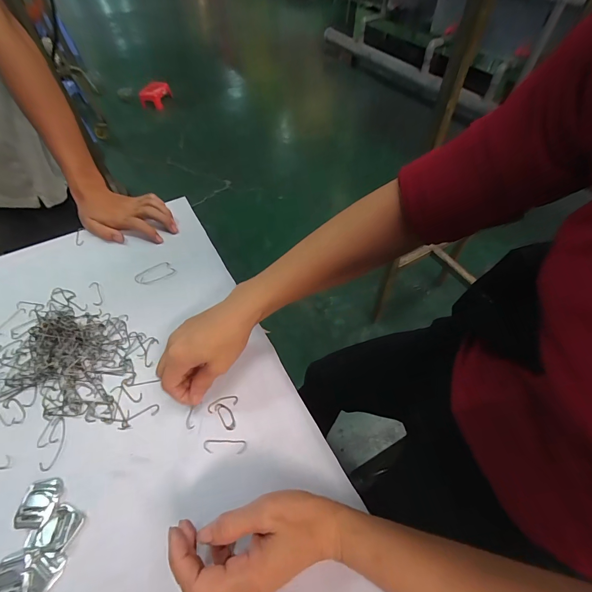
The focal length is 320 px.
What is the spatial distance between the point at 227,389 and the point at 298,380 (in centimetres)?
98.6

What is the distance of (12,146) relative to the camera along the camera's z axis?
2.024 feet

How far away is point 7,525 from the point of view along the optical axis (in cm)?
29.1

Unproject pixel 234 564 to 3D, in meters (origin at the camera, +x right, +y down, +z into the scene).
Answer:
(-0.043, 0.186, 0.222)

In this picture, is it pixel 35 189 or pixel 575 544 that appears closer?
pixel 575 544

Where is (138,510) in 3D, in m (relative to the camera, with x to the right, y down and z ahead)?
(-0.144, 0.197, 0.293)

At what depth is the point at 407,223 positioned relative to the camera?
0.315 m

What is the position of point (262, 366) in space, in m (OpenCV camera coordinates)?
(-0.039, 0.083, 0.376)

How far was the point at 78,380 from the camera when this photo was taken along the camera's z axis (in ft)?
1.210

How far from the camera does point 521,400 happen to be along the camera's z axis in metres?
0.315

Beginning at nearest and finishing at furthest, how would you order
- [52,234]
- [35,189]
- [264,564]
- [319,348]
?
[264,564] < [35,189] < [52,234] < [319,348]

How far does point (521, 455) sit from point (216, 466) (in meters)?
0.290

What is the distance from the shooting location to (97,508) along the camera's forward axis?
296 mm

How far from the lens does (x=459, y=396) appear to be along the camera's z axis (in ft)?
1.159

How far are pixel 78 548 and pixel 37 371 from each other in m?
0.197

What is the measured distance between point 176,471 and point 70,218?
75.0 cm

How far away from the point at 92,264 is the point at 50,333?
0.399 feet

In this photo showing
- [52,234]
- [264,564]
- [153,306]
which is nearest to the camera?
[264,564]

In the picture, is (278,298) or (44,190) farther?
(44,190)

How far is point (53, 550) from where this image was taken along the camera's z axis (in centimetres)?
27.3

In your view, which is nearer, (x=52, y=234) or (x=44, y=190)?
(x=44, y=190)

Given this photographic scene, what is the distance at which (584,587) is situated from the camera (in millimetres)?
218

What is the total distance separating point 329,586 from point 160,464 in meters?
0.186
